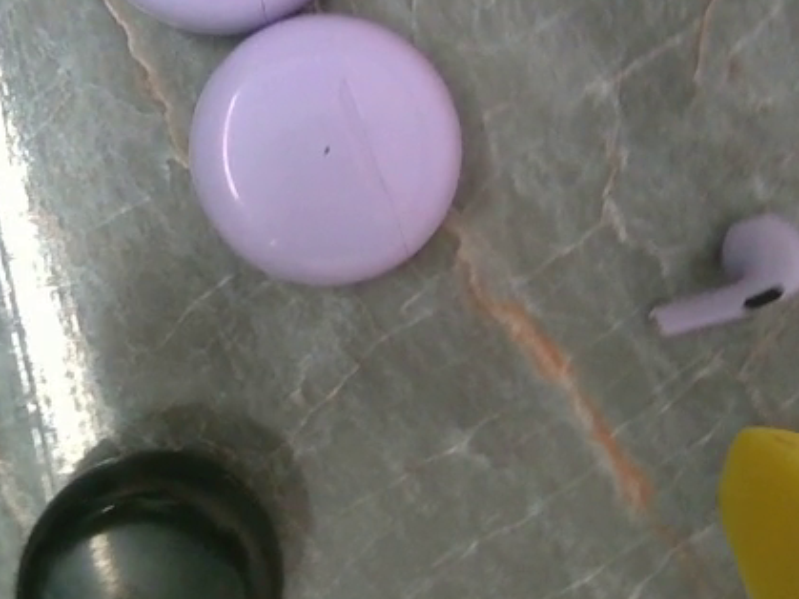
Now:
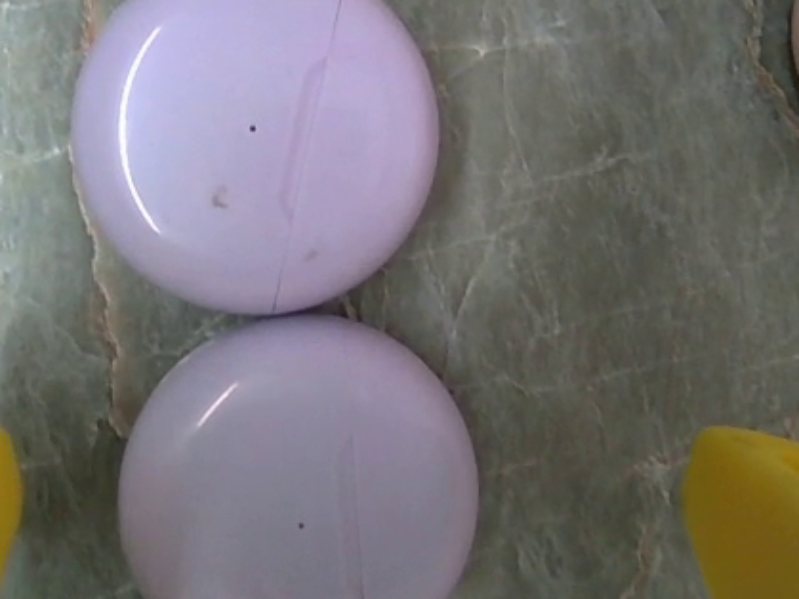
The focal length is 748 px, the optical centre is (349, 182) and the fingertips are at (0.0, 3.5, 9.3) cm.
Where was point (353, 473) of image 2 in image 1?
[354, 103]
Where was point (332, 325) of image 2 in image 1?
[313, 19]
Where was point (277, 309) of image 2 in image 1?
[267, 15]
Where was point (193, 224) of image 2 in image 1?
out of view
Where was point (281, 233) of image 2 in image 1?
out of view
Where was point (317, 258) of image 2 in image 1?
out of view
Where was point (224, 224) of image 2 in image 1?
out of view
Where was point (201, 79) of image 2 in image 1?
out of view
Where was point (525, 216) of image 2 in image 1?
out of view
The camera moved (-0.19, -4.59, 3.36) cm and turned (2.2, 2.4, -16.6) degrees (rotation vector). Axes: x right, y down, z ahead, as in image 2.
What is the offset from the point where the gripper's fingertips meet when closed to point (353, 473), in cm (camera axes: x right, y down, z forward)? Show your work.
Match in image 1: (354, 103)
Lens distortion: small
Without the rotation = (354, 103) rotated by (-2.2, -2.4, 16.6) degrees = (341, 132)
Shift in y = 132 − 473 = -341 px
Pixels from centre = 132 − 182 = -50 px
Depth = (focal length × move down − pixels from centre × move ahead) ÷ shift = (748 × (-4.59) − (-50) × 3.36) ÷ (-341) = (-3433.32 − (-168)) ÷ (-341) = -3265.32 ÷ (-341) = 9.6 cm
Right of the camera = (x − centre x) × depth ÷ focal length = (353 − 349) × 9.6 ÷ 748 = 0.1 cm
Down from the camera = (y − centre y) × depth ÷ focal length = (473 − 182) × 9.6 ÷ 748 = 3.7 cm
Offset = (right, down, depth) − fingertips = (0.1, 3.7, 9.6) − (0.0, 3.5, 9.3) = (0.1, 0.2, 0.3) cm
Between the fingers? yes
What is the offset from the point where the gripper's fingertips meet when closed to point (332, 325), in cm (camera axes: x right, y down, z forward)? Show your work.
Match in image 1: (313, 19)
Lens distortion: small
Without the rotation = (313, 19) rotated by (-2.2, -2.4, 16.6) degrees = (326, 40)
Shift in y = 40 − 325 = -285 px
Pixels from centre = 40 − 182 = -142 px
Depth = (focal length × move down − pixels from centre × move ahead) ÷ shift = (748 × (-4.59) − (-142) × 3.36) ÷ (-285) = (-3433.32 − (-477.12)) ÷ (-285) = -2956.2 ÷ (-285) = 10.4 cm
Right of the camera = (x − centre x) × depth ÷ focal length = (332 − 349) × 10.4 ÷ 748 = -0.2 cm
Down from the camera = (y − centre y) × depth ÷ focal length = (325 − 182) × 10.4 ÷ 748 = 2.0 cm
Offset = (right, down, depth) − fingertips = (-0.2, 2.0, 10.4) − (0.0, 3.5, 9.3) = (-0.2, -1.5, 1.1) cm
Between the fingers? no
